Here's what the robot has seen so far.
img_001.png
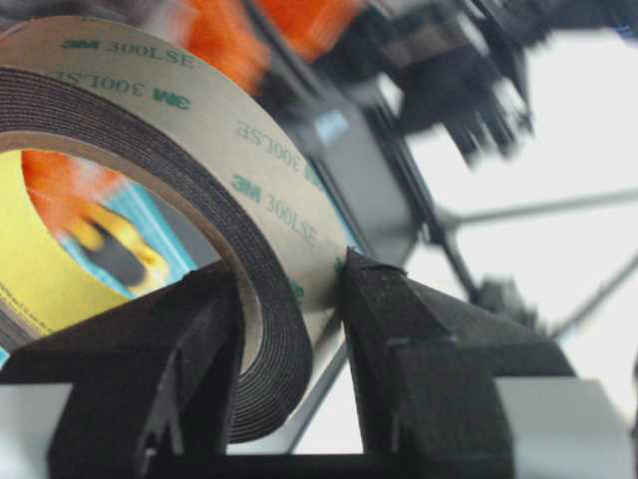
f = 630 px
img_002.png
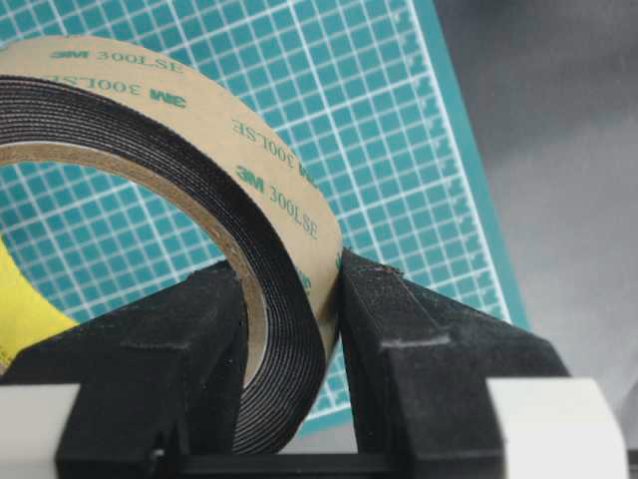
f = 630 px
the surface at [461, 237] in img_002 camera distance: 30.2 centimeters
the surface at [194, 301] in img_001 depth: 11.2 centimeters
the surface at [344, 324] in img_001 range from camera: 15.4 centimeters
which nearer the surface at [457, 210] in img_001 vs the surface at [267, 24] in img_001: the surface at [267, 24] in img_001
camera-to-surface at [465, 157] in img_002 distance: 29.3 centimeters
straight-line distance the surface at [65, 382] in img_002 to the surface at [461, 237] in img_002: 25.0 centimeters
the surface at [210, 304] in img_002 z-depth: 10.7 centimeters
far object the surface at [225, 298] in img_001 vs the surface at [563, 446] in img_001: the surface at [225, 298] in img_001
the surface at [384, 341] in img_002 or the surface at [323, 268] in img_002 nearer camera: the surface at [384, 341] in img_002
